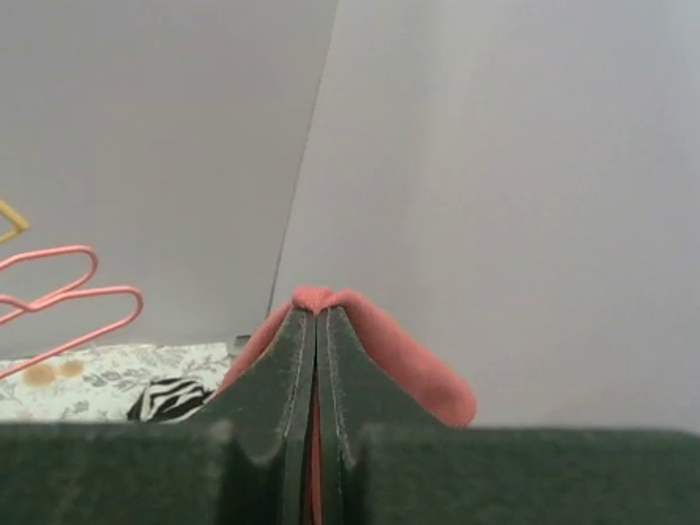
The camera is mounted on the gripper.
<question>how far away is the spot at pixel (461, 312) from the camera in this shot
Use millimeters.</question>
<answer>Somewhere near 482 mm.</answer>
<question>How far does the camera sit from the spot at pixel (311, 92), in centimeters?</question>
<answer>About 72 cm from the camera.</answer>
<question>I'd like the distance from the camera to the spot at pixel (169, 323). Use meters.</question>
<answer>Depth: 0.88 m.</answer>
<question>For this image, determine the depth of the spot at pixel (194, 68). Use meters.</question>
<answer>Maybe 0.66 m.</answer>
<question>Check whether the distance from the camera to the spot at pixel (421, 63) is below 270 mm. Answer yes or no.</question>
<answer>No.</answer>
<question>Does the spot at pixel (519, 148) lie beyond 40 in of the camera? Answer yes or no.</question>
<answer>No.</answer>
